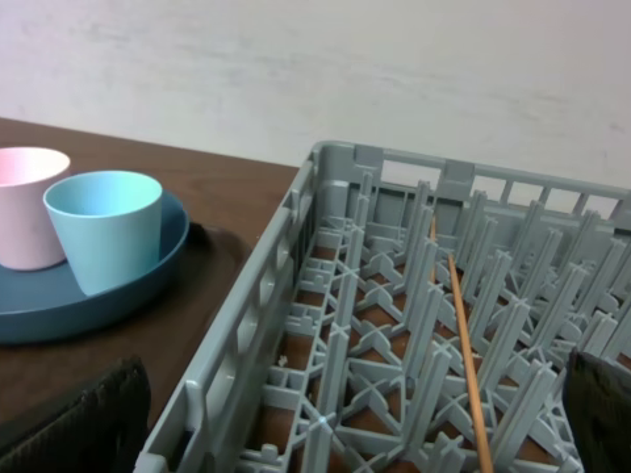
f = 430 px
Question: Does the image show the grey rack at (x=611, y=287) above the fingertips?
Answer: yes

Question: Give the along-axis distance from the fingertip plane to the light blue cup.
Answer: 9.6 in

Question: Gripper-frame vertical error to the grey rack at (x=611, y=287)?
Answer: down 6.1 in

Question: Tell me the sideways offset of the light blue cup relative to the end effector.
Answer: left 7.7 in

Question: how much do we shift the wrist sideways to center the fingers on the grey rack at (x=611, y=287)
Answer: right 10.5 in

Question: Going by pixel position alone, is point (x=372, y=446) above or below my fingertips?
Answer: below

